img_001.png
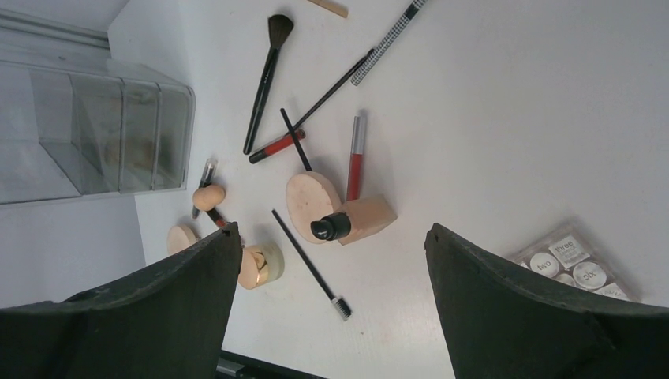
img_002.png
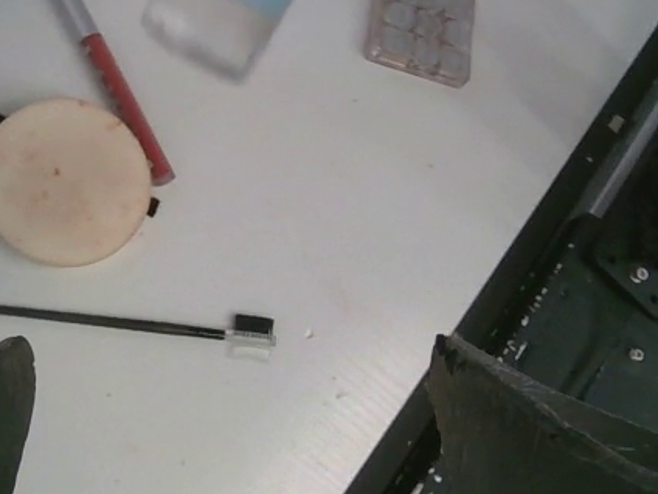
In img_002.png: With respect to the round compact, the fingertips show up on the right side of the frame.
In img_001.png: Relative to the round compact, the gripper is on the left.
